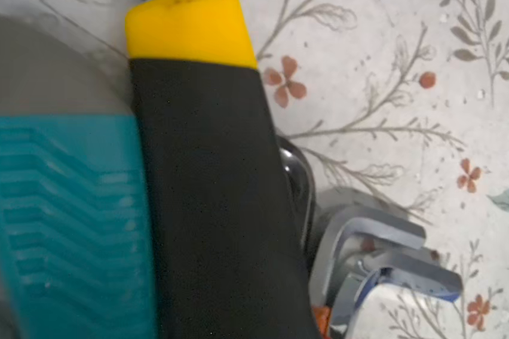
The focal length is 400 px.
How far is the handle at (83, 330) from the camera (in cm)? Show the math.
Physical size ≈ 2.6 cm
Edge pixels: (23, 335), (155, 325)
Size in the image = √((155 - 23)² + (335 - 325)²) = 132 px
Depth = focal length × physical size / size in the image = 400 × 2.6 / 132 = 7.9 cm
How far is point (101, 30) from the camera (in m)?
0.10
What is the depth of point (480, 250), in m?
0.16
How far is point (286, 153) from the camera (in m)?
0.12
